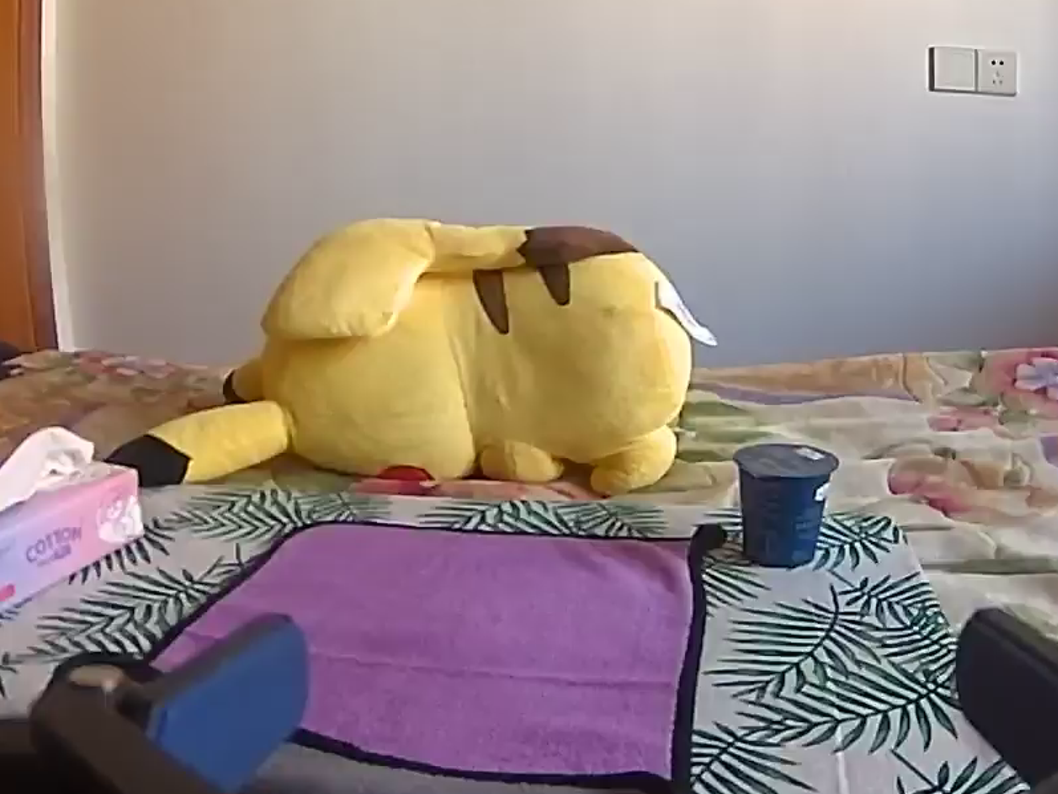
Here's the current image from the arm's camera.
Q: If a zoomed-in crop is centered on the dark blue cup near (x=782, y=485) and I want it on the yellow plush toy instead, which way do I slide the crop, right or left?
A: left
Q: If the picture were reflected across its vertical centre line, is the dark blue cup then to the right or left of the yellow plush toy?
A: left
